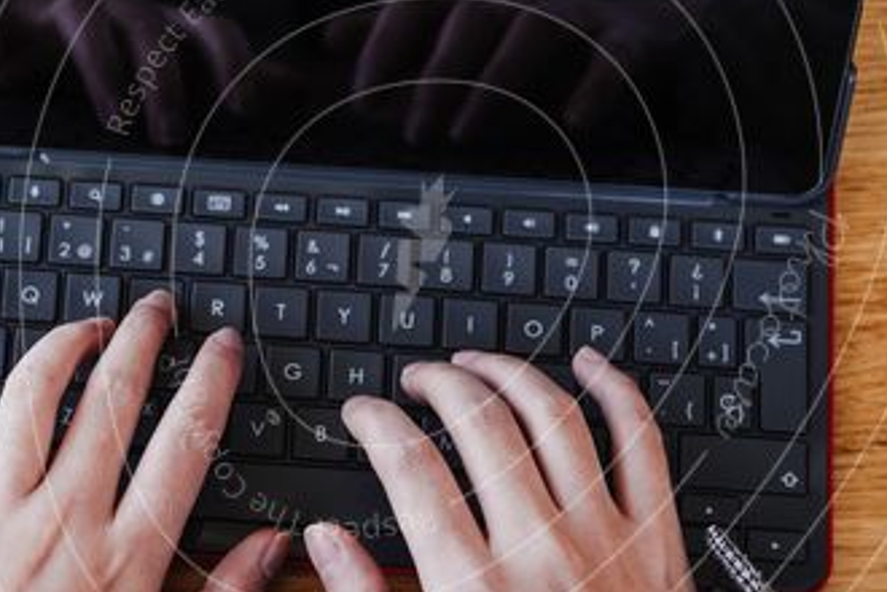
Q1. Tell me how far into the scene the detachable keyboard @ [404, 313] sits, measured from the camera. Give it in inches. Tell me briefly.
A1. Along the camera's viewing axis, the detachable keyboard @ [404, 313] is 20.9 inches out.

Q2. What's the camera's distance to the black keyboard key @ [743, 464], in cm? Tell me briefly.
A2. In this image, the depth of the black keyboard key @ [743, 464] is roughly 52.7 centimetres.

